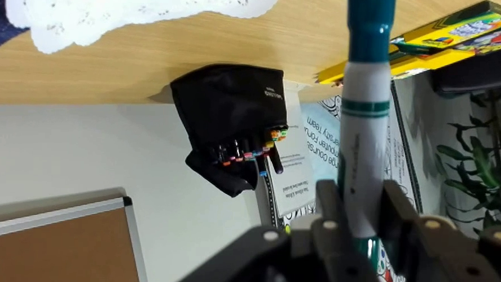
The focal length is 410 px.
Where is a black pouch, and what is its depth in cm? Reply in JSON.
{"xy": [229, 101], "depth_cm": 69.0}
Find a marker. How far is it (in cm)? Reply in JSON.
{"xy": [364, 144], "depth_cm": 14.6}
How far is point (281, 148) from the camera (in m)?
0.948
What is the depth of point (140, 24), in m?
0.459
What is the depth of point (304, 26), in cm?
59.1
